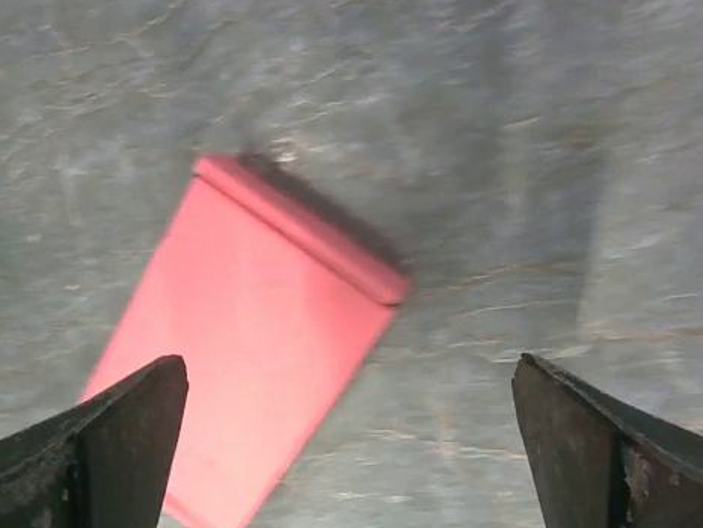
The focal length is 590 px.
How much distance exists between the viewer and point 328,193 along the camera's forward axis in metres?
0.215

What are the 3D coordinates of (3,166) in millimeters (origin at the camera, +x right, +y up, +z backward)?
(-143, 40, -244)

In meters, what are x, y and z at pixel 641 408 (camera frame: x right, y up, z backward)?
(0.103, -0.051, -0.204)

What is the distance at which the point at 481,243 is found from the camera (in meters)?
0.206

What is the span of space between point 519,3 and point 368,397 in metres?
0.146

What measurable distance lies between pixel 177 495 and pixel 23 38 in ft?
0.609

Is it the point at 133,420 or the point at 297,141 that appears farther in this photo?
the point at 297,141

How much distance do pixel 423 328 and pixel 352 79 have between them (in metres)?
0.091

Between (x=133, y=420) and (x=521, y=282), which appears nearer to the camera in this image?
(x=133, y=420)

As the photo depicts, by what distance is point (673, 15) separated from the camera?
0.588 feet

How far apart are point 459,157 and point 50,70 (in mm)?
159

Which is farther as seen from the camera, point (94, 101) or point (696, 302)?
point (94, 101)

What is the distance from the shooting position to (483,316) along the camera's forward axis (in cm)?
21.1

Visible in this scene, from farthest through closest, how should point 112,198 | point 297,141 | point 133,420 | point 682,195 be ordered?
point 112,198 → point 297,141 → point 682,195 → point 133,420

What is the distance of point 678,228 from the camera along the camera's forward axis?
19.0cm

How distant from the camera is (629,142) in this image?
18.9 centimetres

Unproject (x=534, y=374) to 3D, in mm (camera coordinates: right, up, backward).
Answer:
(43, -26, -136)

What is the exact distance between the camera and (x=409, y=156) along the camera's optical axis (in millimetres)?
205

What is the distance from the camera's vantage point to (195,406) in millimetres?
215

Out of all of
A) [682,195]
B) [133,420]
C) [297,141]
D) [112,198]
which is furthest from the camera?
[112,198]

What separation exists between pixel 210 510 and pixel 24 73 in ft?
0.605

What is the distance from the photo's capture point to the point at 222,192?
0.197 metres

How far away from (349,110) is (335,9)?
0.108 feet
